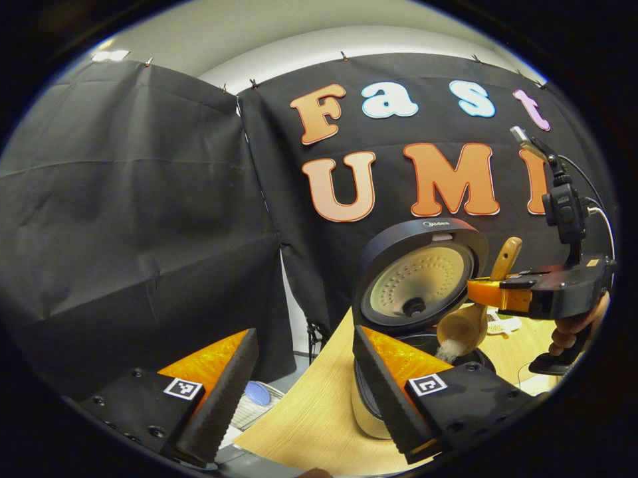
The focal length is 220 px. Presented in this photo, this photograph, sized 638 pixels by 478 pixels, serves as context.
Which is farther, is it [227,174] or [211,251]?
[227,174]

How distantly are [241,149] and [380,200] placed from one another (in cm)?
72.9

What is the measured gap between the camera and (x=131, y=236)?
0.40 meters

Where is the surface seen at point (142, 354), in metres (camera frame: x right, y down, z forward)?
(-0.460, 0.356, 0.336)

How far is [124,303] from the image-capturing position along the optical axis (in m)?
0.34

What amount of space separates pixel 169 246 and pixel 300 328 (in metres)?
0.99

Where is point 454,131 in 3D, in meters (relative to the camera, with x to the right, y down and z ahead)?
(0.533, -0.464, 0.592)

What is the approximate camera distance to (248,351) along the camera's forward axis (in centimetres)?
10.8

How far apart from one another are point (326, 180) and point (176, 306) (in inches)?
31.40

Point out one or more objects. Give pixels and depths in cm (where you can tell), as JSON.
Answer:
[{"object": "wooden spoon", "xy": [468, 321]}, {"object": "dark rice cooker", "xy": [375, 263], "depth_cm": 26.2}]

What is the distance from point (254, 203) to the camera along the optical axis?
964 mm

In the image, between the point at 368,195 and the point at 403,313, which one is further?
the point at 368,195

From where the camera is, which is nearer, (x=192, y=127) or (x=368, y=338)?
(x=368, y=338)

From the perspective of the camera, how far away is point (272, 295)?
100.0 centimetres

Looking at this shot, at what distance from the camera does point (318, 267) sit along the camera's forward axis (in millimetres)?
1102

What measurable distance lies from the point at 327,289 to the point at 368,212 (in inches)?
21.33

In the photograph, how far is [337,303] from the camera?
1135 millimetres

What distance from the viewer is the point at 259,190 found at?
3.322ft
